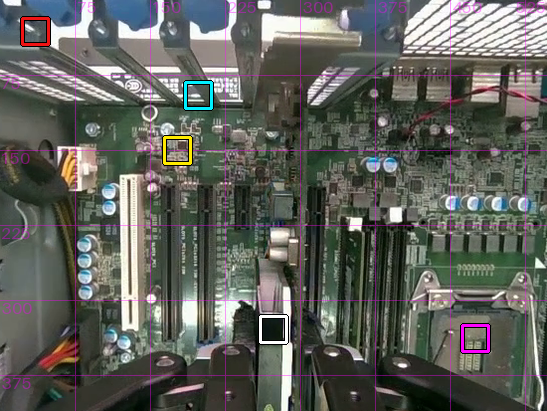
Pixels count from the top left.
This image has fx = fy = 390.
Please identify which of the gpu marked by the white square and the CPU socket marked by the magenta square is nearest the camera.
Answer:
the gpu
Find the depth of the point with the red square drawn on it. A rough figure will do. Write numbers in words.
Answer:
eleven centimetres
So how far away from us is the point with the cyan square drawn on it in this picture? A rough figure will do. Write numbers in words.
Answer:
nineteen centimetres
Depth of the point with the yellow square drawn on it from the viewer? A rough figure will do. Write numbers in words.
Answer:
twenty-two centimetres
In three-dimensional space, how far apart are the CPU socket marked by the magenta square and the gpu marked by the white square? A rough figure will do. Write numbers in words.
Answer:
seventeen centimetres
